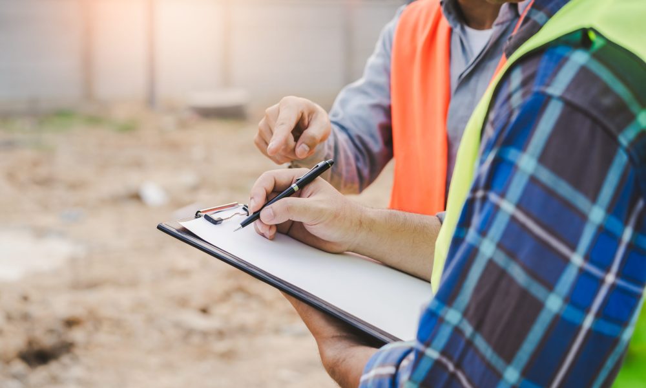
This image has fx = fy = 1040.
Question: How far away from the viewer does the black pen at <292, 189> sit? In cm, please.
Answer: 113.5 centimetres

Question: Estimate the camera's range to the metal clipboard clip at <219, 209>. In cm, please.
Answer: 116.8 centimetres

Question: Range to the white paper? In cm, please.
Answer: 106.5 centimetres

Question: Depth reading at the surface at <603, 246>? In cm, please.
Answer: 76.9 centimetres

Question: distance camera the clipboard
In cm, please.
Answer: 102.7 centimetres

